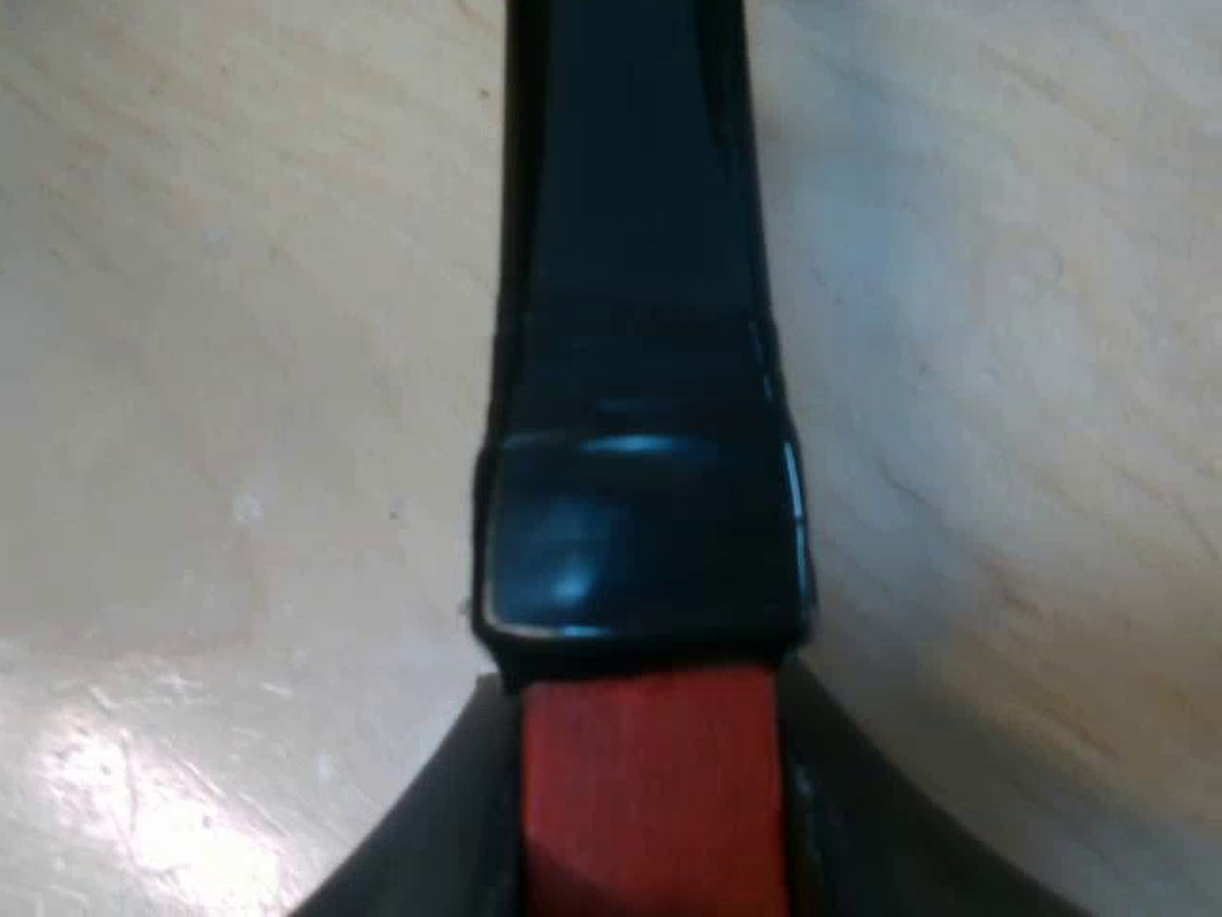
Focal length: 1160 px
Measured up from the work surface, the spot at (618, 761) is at 6.4 cm.
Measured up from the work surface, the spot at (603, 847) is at 6.4 cm.
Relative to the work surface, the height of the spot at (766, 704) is 6.2 cm.
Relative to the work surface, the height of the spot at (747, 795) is 6.2 cm.
